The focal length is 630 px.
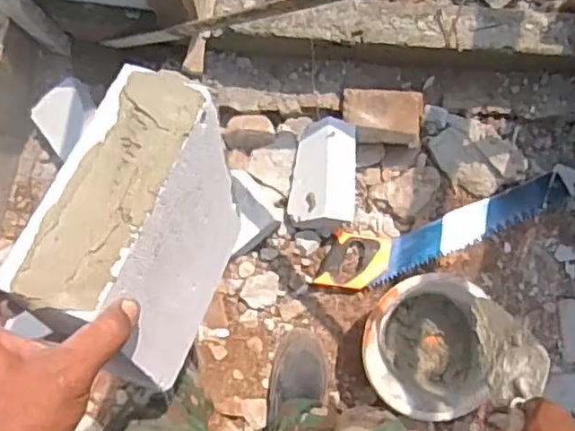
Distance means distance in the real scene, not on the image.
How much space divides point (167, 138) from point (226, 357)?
2.969 ft

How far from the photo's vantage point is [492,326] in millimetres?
720

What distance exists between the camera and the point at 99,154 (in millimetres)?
461

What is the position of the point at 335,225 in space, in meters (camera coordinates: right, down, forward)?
(0.101, 0.021, 1.312)

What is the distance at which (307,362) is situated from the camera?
1.273 m

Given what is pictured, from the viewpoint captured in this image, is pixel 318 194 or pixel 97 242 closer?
pixel 97 242

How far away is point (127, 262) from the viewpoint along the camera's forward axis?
437mm

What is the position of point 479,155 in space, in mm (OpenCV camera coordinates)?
(399, -125, 1305)

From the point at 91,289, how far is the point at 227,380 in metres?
0.924

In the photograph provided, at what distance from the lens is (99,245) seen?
0.434 metres

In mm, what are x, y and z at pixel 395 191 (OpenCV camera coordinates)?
(226, -50, 1323)

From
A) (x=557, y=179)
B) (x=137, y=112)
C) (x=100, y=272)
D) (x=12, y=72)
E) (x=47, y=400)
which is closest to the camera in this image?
(x=47, y=400)

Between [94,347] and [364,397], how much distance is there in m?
0.971

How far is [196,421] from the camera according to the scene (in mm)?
911

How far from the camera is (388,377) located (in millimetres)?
1188

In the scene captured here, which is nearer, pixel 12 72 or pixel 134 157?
pixel 134 157

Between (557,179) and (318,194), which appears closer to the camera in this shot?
(318,194)

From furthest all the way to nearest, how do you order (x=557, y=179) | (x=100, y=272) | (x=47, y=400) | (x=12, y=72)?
(x=557, y=179) → (x=12, y=72) → (x=100, y=272) → (x=47, y=400)

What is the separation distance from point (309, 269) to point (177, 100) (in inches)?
34.10

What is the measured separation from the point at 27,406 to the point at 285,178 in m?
0.969

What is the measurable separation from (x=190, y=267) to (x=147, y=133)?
0.508 feet

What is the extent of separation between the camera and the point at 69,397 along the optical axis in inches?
15.44

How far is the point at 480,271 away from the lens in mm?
1308
